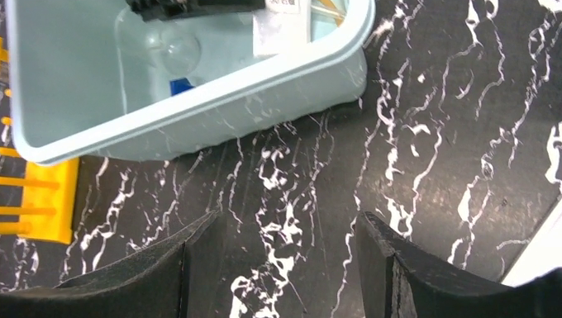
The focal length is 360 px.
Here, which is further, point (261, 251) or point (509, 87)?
point (261, 251)

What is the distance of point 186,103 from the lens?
0.238 meters

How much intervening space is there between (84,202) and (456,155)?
0.431 meters

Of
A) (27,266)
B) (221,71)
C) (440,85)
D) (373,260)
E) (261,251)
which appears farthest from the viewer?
(27,266)

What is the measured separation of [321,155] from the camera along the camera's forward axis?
350mm

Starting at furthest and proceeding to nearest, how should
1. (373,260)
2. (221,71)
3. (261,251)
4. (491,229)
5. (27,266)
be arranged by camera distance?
1. (27,266)
2. (221,71)
3. (261,251)
4. (491,229)
5. (373,260)

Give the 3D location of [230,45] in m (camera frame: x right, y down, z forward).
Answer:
(-0.055, -0.125, 0.409)

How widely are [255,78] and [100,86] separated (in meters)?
0.234

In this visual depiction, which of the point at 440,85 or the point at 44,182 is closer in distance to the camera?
the point at 440,85

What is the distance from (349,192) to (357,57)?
0.128 meters

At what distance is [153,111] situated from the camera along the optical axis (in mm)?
248

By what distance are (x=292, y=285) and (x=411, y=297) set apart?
282 millimetres

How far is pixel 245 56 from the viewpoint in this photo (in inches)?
15.70

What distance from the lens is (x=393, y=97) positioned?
0.332m

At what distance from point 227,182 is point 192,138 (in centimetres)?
7.1

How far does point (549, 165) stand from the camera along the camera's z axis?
0.895ft

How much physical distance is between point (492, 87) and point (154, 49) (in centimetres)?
37.2

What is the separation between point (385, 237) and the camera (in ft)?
0.349

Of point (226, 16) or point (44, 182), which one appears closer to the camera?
point (226, 16)

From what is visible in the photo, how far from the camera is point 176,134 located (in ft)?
1.017

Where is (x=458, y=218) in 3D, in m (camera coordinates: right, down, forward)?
(0.151, 0.051, 0.292)

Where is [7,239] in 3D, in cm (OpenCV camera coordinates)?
(-37.0, 11.0, 50.4)

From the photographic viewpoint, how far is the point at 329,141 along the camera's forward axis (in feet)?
1.145
